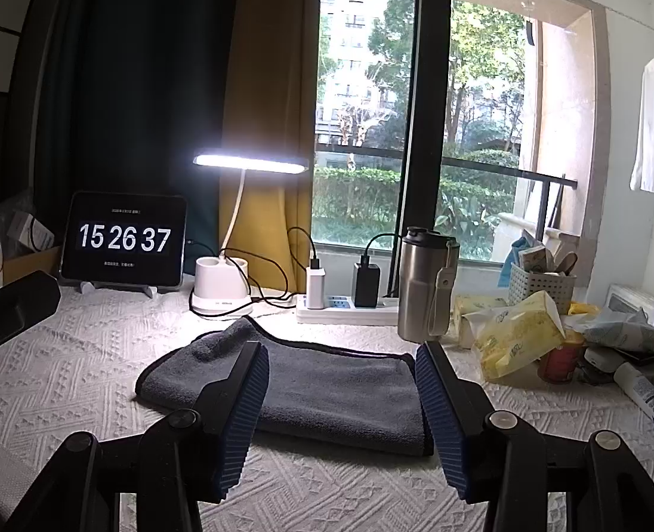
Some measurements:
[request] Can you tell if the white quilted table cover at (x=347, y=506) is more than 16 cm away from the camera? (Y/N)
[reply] Y.
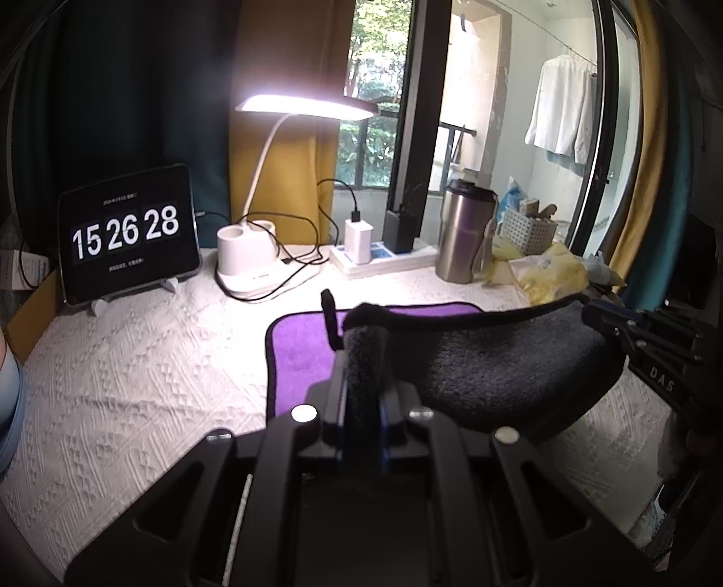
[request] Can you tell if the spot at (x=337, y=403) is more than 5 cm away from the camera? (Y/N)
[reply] Y.
